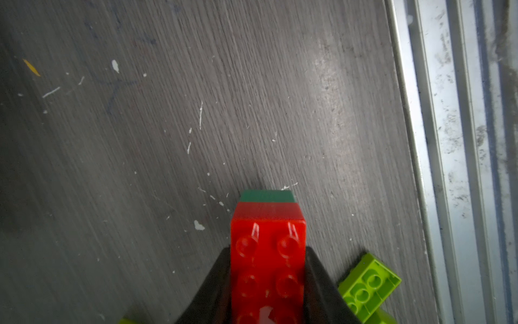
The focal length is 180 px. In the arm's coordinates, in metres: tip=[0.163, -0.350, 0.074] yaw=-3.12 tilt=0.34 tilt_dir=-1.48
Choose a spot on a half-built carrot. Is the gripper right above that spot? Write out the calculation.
Half-built carrot: pixel (268, 224)
Going straight down, the gripper lands at: (263, 258)
Offset right in the image: about 0.003 m
Offset up in the image: about 0.029 m
Image right, in the arm's axes = (cos(yaw), sin(yaw)) = (cos(-3.12), sin(-3.12)) = (-1.000, -0.022)
Image up, in the arm's axes = (-sin(yaw), cos(yaw)) = (0.022, -1.000)
Move = offset right * image right + offset up * image up = 0.003 * (-1.000, -0.022) + 0.029 * (0.022, -1.000) = (-0.002, -0.029) m
New position = tip + move = (0.163, -0.350) + (-0.002, -0.029) = (0.161, -0.379) m
Distance to move = sqrt((-0.002)^2 + (-0.029)^2) = 0.029 m
Lined up (within 0.02 m)? 0.029 >= 0.02, so no
